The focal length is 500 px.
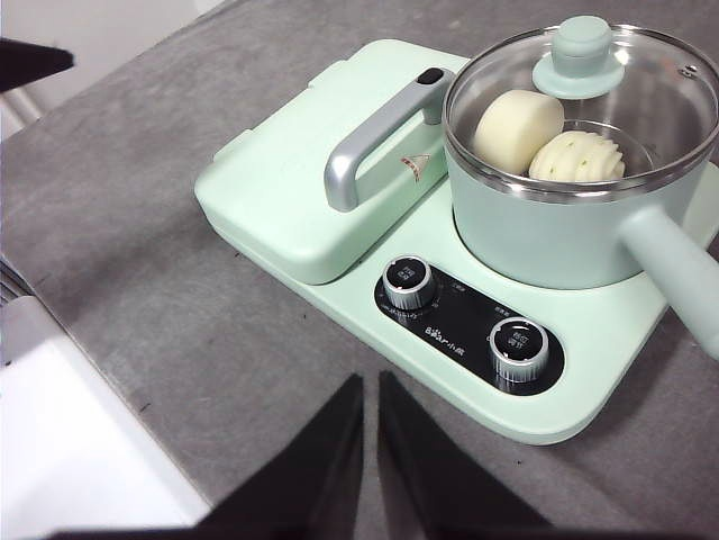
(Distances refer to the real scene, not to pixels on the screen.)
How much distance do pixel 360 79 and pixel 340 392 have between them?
40.8 centimetres

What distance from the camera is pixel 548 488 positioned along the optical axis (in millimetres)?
308

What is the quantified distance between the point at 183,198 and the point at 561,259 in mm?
414

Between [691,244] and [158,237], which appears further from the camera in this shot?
[158,237]

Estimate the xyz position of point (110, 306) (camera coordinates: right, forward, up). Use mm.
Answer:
(-242, 479, -36)

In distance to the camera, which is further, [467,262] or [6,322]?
[6,322]

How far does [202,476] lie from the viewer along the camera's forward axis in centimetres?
35.8

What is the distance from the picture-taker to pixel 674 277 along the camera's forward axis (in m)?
0.25

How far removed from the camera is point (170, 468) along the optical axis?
36.7cm

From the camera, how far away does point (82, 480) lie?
375 mm

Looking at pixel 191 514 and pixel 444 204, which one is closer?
pixel 191 514

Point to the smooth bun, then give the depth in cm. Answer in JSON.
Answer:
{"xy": [515, 125], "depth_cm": 32.6}

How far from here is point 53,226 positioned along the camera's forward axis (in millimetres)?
573

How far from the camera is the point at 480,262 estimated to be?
35.4 centimetres

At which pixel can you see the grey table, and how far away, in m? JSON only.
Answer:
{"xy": [169, 225], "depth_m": 0.534}

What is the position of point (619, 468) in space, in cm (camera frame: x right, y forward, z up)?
(15.1, 30.7, -12.1)

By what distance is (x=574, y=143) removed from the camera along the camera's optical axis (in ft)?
1.01

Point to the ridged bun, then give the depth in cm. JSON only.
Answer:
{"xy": [576, 158], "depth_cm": 30.2}

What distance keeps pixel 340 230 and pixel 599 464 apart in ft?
0.73

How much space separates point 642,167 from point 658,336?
0.387 ft
